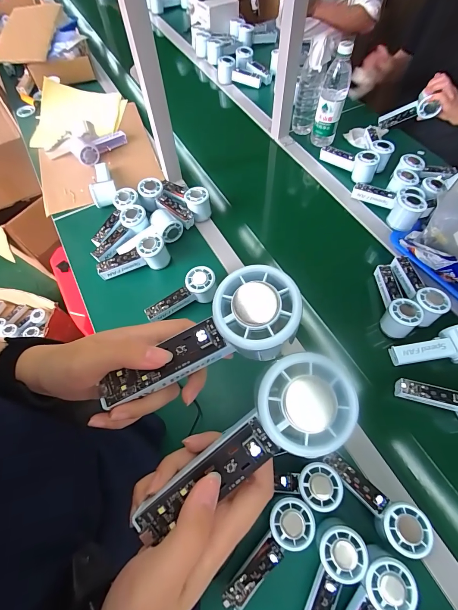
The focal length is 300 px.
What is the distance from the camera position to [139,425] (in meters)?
0.412

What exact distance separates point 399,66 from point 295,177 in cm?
54.9

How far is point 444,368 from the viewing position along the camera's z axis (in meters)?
0.570

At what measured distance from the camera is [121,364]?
19.5 cm

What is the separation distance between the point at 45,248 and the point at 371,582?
1.415m

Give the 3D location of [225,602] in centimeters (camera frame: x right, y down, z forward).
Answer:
(-0.4, 37.6, 37.8)

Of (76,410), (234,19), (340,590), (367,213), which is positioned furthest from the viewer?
(234,19)

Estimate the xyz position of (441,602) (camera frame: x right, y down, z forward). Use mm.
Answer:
(284, 398, 401)

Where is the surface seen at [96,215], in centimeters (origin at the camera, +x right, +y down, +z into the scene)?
(-32.9, -22.2, 74.5)

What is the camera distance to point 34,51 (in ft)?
2.965

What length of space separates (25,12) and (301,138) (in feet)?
3.258

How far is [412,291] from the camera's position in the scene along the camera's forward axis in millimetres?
586

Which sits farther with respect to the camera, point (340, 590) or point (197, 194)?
point (197, 194)

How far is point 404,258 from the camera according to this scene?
0.619m

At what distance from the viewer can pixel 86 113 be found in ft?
3.024

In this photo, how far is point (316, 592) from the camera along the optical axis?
37.4cm

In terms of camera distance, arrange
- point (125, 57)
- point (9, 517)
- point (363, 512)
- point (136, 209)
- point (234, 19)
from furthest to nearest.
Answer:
point (125, 57) > point (234, 19) > point (136, 209) > point (363, 512) > point (9, 517)

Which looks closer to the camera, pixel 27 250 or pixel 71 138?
pixel 71 138

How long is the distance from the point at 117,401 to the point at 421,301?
55.5 cm

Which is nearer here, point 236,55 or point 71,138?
point 71,138

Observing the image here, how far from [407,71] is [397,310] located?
0.973 m

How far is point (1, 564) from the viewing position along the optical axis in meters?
0.175

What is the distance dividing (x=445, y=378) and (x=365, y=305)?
0.549m
